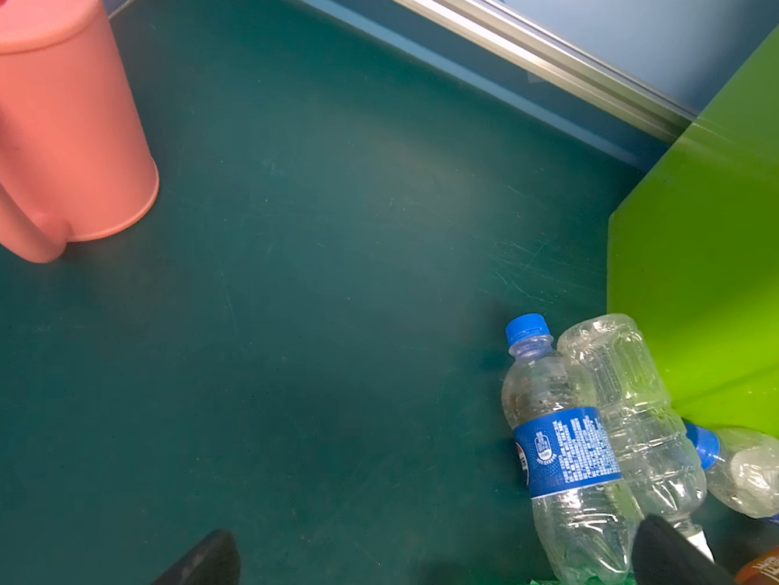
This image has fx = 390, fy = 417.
Q: Would pushing the blue-capped bottle at 586,511 toward the gripper mean moving it leftward in the camera's view?
A: Yes
Q: Swinging the camera right or left: which one points it more away from the blue-capped bottle at 586,511?
A: Left
